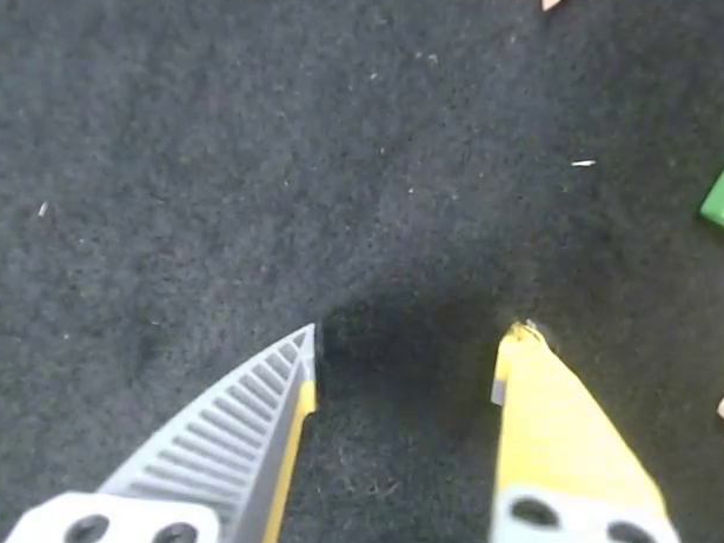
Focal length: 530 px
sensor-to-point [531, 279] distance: 13 cm
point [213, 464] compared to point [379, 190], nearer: point [213, 464]
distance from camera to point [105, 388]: 13 cm
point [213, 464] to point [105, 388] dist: 6 cm
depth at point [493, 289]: 13 cm
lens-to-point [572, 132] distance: 12 cm
